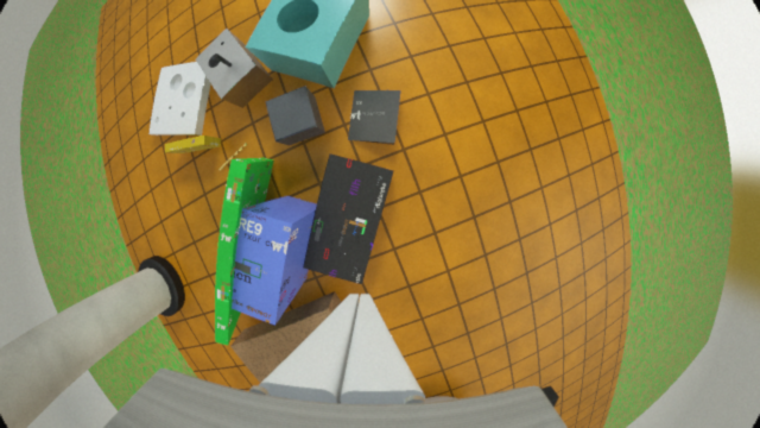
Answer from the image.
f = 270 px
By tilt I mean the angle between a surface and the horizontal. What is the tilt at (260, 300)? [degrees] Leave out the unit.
0
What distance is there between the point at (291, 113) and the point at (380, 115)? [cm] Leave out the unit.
8.6
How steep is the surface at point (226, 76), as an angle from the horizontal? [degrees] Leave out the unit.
0
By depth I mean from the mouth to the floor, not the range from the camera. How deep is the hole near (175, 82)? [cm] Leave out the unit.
0.9
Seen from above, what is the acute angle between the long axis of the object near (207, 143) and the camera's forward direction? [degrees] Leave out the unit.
88
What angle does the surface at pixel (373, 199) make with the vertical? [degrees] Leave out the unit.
90
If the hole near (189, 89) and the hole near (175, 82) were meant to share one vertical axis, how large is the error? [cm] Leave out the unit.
3.1
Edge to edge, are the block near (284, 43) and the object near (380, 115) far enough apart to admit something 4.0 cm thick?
No
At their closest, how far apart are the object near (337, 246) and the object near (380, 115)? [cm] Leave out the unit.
1.9
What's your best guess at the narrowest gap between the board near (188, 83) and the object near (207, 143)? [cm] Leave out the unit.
0.8
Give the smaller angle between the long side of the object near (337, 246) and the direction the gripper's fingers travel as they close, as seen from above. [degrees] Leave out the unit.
74
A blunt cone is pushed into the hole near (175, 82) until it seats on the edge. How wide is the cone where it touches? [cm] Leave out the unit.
2.3
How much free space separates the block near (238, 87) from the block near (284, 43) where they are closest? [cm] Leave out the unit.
0.5
